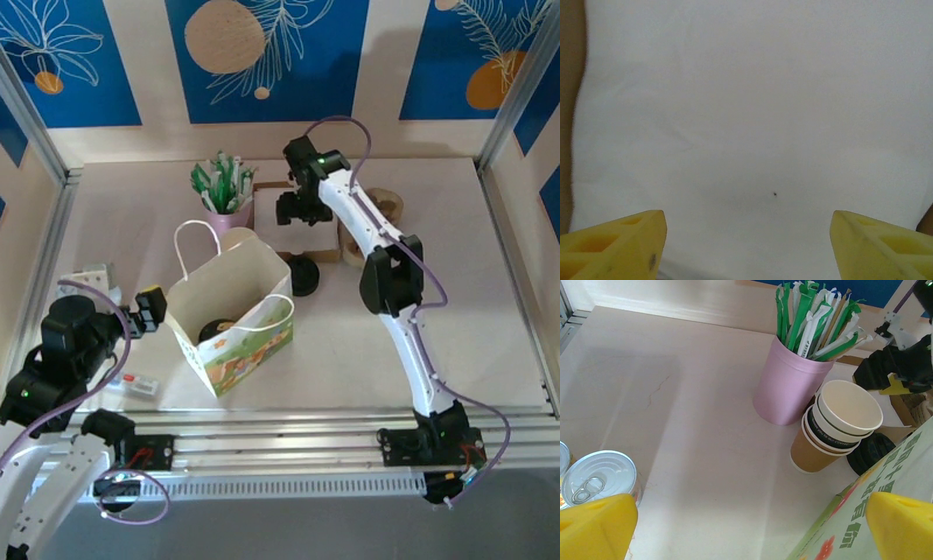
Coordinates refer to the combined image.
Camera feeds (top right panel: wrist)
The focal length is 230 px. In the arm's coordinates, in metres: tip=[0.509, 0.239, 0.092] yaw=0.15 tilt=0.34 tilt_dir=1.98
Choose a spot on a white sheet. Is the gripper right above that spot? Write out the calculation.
White sheet: pixel (746, 116)
Spot straight below the gripper: (754, 188)
Gap right in the picture ≈ -0.005 m
Gap up in the picture ≈ 0.041 m
Picture right, in the arm's axes = (cos(yaw), sin(yaw)) = (cos(0.15), sin(0.15)) = (0.989, 0.149)
Picture up, in the arm's axes = (-sin(yaw), cos(yaw)) = (-0.149, 0.989)
Move = gap right × picture right + gap up × picture up = -0.005 × (0.989, 0.149) + 0.041 × (-0.149, 0.989) = (-0.011, 0.040) m
Target = tip + move = (0.509, 0.239) + (-0.011, 0.040) = (0.498, 0.279) m
Distance to move = √((-0.011)² + 0.040²) = 0.041 m
Lined up (within 0.02 m)? 0.041 ≥ 0.02, so no
